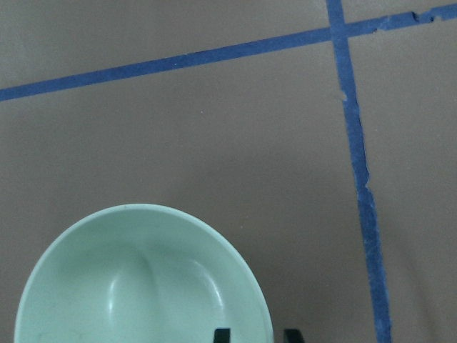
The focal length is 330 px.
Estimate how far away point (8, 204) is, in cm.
24.7
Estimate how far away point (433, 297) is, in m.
0.189
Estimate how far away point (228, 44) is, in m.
0.232
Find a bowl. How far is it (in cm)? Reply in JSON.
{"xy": [140, 273], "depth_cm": 21.2}
